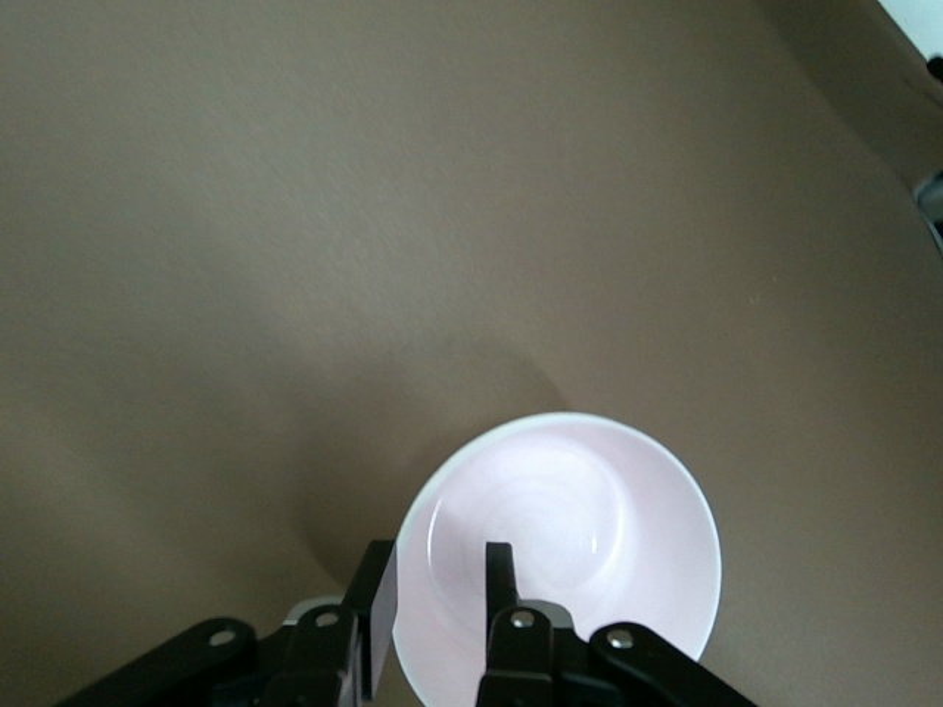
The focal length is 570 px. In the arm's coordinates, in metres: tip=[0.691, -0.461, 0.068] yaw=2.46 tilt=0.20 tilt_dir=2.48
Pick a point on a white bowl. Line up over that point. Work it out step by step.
White bowl: pixel (607, 522)
Going straight down, the gripper lands at: (422, 516)
Error right in the picture ≈ 0.073 m
Error up in the picture ≈ -0.009 m
Picture right, in the arm's axes = (cos(yaw), sin(yaw)) = (cos(2.46), sin(2.46)) = (-0.777, 0.630)
Picture up, in the arm's axes = (-sin(yaw), cos(yaw)) = (-0.630, -0.777)
Move = error right · picture right + error up · picture up = 0.073 · (-0.777, 0.630) + (-0.009) · (-0.630, -0.777) = (-0.051, 0.053) m
Goal = tip + move = (0.691, -0.461) + (-0.051, 0.053) = (0.640, -0.408) m
Length of the move = √((-0.051)² + 0.053²) = 0.074 m
Already lined up (within 0.02 m)? 0.074 ≥ 0.02, so no
